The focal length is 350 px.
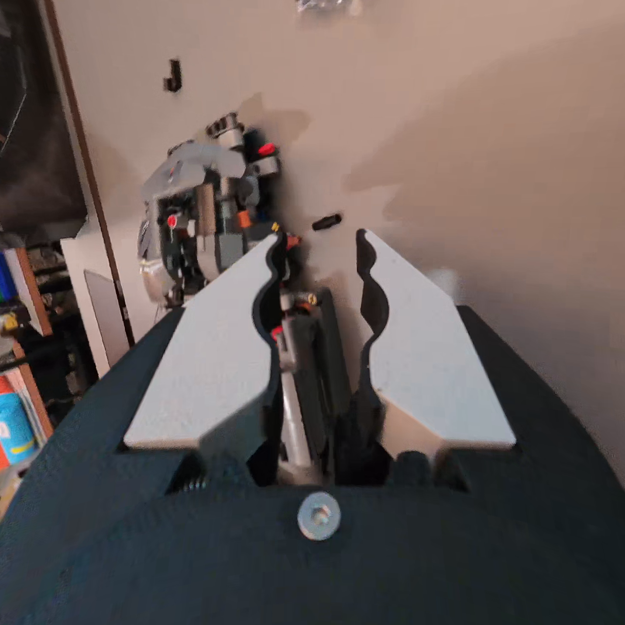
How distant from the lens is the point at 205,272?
0.177m

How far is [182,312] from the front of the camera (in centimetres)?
9.3

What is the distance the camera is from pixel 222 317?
9.1 cm

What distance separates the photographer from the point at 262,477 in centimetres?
19.1

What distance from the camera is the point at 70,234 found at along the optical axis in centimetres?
41.5

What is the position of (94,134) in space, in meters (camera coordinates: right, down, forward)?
(-0.201, -0.166, 0.311)

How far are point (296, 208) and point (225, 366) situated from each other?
0.128 metres

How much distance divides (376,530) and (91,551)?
3.7 cm

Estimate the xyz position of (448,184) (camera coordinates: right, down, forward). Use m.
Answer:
(0.053, -0.051, 0.131)

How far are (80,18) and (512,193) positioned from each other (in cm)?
35.0

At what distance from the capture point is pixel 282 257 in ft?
0.410

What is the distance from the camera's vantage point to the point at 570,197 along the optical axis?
4.26 inches

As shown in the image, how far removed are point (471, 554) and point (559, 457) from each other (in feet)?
0.085

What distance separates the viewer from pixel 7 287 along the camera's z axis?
4.818 feet

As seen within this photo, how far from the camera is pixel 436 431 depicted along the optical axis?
0.216 feet

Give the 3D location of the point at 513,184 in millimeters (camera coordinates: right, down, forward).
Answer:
(71, -46, 117)
